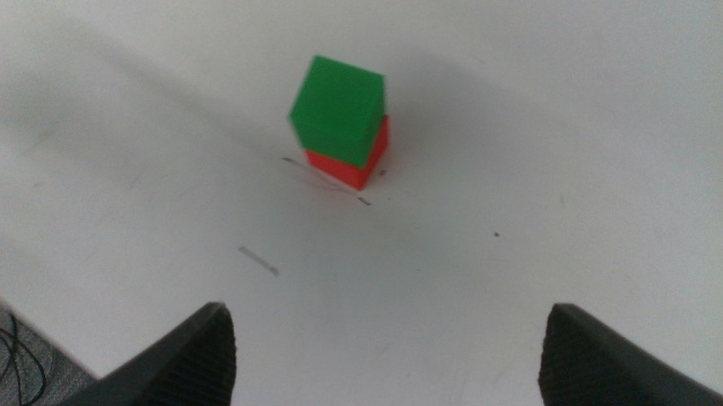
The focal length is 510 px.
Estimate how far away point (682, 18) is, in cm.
45.9
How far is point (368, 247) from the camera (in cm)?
40.6
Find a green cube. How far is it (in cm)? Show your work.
Position in the image: (337, 112)
Opposite edges: (323, 153), (353, 67)
Apparent size = √((353 - 323)² + (153 - 67)²) = 91 px
Physical size ≈ 6.5 cm
Distance from the camera = focal length × physical size / apparent size = 510 × 6.5 / 91 = 36.4 cm
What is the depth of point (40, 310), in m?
0.404
